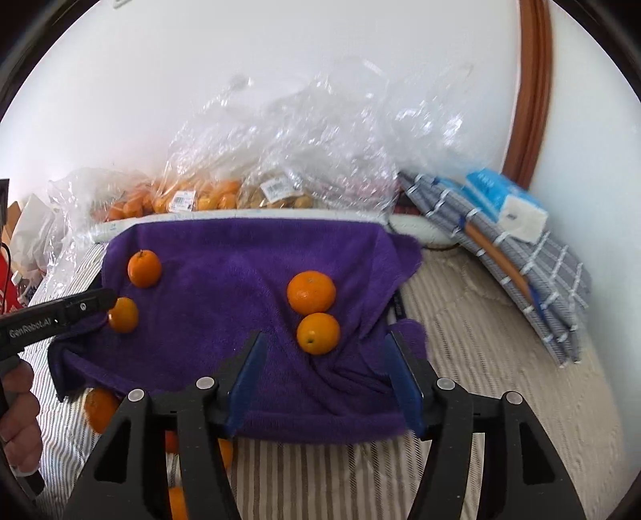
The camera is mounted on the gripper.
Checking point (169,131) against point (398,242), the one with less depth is point (398,242).
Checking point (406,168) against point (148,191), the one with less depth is point (406,168).
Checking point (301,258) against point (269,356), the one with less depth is point (269,356).
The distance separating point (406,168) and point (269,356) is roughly 10 inches.
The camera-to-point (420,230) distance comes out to 11 inches.
